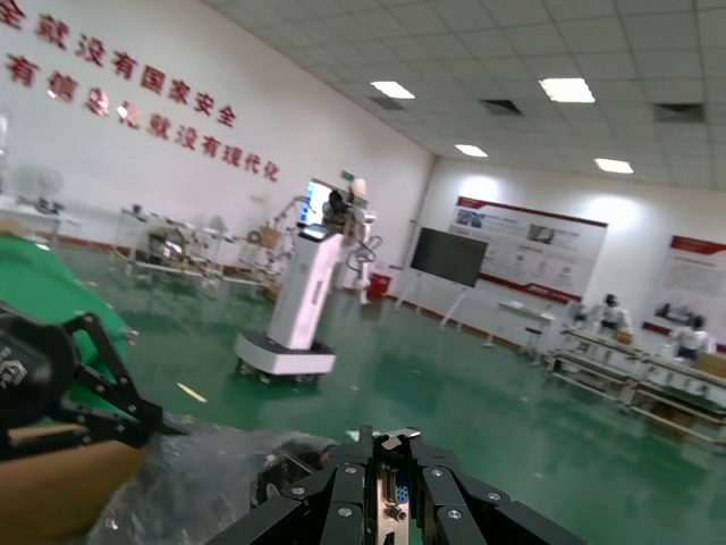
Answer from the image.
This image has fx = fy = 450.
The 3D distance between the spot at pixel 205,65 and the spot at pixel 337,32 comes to 1.83 meters.
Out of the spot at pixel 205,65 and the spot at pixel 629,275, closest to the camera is the spot at pixel 205,65.
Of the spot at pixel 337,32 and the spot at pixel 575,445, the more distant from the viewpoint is the spot at pixel 337,32.
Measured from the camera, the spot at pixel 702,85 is 4.38 meters away.
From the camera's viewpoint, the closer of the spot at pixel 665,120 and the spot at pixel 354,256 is the spot at pixel 354,256.
